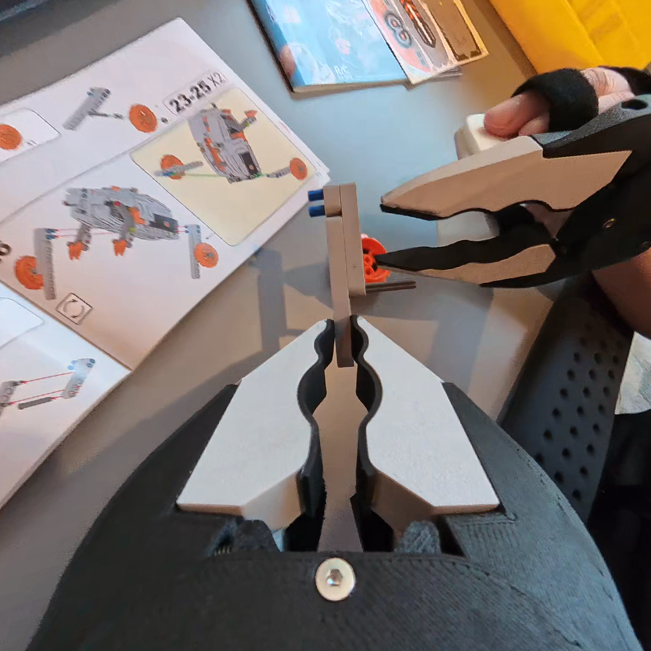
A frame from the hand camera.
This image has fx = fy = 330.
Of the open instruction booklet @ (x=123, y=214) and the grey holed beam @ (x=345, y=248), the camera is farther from the open instruction booklet.
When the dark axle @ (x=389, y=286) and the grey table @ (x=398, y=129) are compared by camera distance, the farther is the grey table.
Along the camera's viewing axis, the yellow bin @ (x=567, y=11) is 32.9 cm out.
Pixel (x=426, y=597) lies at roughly 4.4 cm from the camera.
